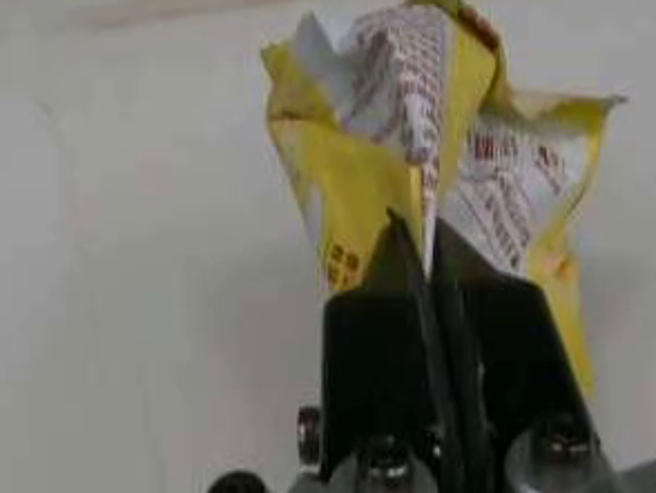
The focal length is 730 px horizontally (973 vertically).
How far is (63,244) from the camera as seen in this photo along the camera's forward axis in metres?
0.228

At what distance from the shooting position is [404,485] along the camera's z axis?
90mm

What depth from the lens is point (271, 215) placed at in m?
0.221

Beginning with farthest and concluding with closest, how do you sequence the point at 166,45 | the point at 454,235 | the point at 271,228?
the point at 166,45 → the point at 271,228 → the point at 454,235

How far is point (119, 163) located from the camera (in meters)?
0.243

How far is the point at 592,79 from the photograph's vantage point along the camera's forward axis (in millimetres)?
228

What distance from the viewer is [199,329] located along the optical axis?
204 millimetres

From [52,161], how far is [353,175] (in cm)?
14.4

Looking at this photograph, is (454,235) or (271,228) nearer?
(454,235)

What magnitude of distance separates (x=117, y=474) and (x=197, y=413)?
0.075ft

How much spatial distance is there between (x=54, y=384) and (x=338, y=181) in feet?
0.338

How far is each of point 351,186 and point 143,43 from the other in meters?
0.157

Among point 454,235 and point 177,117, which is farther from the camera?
point 177,117

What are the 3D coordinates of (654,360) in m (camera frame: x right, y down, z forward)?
(0.082, 0.021, 0.177)

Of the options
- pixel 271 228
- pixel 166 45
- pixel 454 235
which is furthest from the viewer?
pixel 166 45

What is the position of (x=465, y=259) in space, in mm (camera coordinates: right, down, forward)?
(25, 2, 127)

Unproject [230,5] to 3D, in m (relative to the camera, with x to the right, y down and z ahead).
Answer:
(-0.037, -0.070, 0.278)

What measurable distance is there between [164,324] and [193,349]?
1.2 centimetres

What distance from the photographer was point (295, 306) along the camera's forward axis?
0.202m

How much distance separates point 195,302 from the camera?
0.209 meters

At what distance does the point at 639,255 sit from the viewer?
19.2 centimetres

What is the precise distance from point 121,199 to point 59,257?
24 millimetres
